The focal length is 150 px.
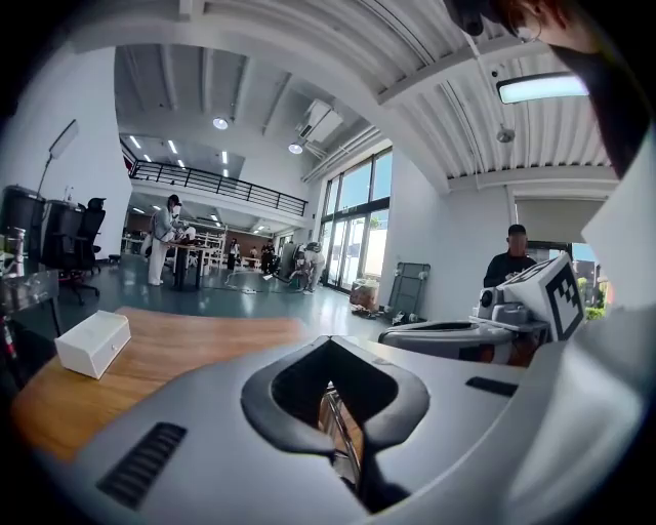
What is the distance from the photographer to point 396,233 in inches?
122.46

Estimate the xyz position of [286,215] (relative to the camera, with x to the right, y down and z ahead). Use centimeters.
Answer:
(-179.5, -201.9, 653.7)

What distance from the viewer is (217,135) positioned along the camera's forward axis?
452.3cm

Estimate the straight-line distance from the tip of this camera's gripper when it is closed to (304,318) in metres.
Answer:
2.44

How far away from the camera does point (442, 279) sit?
7.386ft

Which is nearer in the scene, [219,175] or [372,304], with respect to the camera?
[372,304]

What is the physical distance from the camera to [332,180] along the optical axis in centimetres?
616.8

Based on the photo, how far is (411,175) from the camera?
9.496 feet

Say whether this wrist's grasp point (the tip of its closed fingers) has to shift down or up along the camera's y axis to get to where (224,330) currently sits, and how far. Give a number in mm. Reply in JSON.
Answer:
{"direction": "down", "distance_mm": 270}

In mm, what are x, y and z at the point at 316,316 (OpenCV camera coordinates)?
(-190, 922, 2536)

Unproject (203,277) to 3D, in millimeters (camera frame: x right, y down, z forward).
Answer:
(-3237, 407, 3423)

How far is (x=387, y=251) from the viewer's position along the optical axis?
3224 millimetres

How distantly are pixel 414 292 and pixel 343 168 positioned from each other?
5.04 metres

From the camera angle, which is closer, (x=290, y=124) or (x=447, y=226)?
(x=447, y=226)

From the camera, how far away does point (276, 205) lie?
6.42 meters

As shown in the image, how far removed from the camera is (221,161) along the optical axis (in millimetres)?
5733

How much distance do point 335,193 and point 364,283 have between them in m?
3.98

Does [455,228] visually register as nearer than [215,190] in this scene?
Yes

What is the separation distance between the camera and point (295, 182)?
6751mm

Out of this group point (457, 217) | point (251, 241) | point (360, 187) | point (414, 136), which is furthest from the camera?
point (251, 241)

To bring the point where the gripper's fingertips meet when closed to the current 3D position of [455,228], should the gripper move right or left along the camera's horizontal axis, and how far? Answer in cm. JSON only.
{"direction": "right", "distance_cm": 214.7}

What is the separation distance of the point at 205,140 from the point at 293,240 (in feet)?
19.45

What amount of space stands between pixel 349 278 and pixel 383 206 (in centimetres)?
226.2

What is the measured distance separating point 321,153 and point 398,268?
5.49m

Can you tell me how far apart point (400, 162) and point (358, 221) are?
6.688 feet

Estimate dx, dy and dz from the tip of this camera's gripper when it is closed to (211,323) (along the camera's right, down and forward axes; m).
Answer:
(-0.585, 0.255, 0.530)

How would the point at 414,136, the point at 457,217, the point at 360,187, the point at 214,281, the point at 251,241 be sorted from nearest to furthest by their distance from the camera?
the point at 414,136, the point at 457,217, the point at 214,281, the point at 360,187, the point at 251,241
